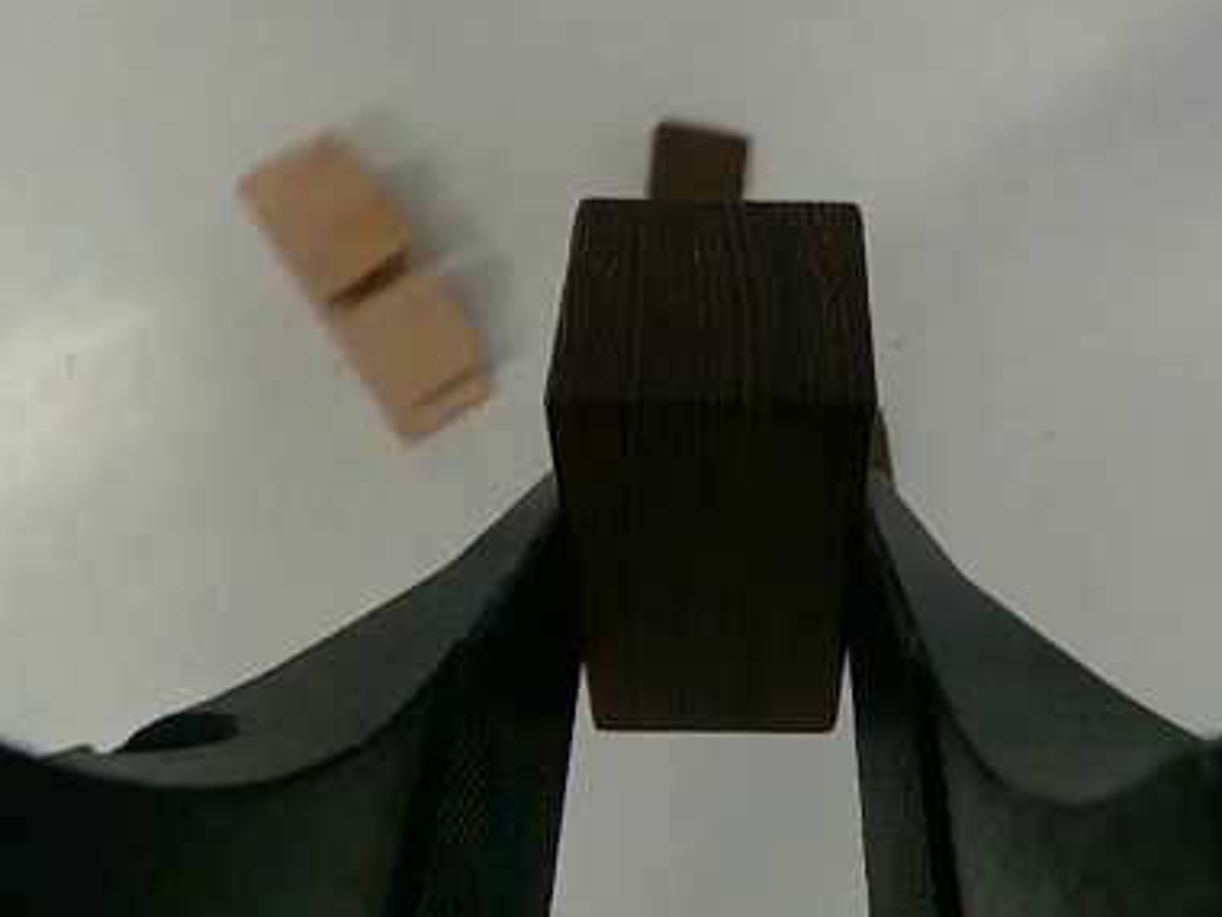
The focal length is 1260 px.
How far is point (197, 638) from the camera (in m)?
0.360
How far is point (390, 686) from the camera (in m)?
0.082
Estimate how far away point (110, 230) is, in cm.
35.7
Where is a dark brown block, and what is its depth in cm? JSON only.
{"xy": [712, 400], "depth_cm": 11.0}
